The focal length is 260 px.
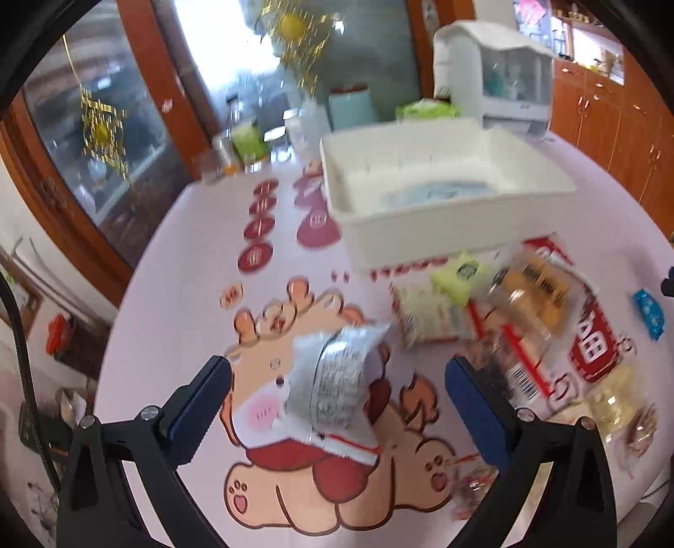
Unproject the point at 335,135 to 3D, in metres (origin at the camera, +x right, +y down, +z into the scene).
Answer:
(0.000, -0.244, 0.369)

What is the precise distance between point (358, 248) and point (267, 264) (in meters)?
0.141

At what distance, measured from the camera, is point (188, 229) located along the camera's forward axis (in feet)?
1.524

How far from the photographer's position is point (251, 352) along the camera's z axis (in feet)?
0.853

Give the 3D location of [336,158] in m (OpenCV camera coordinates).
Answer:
(0.003, -0.215, 0.400)

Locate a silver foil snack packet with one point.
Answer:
(333,388)

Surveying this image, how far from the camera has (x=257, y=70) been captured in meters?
0.450

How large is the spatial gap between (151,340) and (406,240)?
1.196 feet

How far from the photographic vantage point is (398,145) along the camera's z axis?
389 mm

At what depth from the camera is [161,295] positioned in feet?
1.167

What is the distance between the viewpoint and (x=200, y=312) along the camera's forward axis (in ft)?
1.026

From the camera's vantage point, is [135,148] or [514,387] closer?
[514,387]

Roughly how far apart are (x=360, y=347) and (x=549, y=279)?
19.5 cm

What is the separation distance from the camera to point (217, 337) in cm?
28.2

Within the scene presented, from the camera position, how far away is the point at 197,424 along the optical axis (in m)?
0.072

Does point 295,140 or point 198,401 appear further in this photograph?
point 295,140

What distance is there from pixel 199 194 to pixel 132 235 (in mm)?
948

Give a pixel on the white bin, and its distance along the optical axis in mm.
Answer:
(426, 228), 239 mm

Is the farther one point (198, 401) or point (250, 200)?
point (250, 200)
